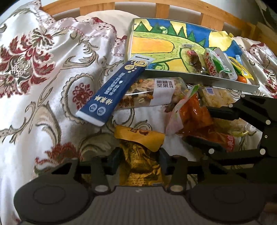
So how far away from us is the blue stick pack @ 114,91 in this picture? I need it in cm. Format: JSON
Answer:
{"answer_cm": 16.6}
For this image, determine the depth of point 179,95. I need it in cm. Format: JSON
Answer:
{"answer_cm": 19.0}
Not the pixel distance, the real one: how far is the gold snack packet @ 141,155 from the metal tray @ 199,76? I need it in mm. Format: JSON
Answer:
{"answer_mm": 188}
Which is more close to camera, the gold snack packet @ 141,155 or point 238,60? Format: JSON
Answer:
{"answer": "gold snack packet @ 141,155"}
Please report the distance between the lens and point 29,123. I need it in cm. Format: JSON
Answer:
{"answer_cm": 13.3}
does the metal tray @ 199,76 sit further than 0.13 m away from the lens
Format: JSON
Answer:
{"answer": true}
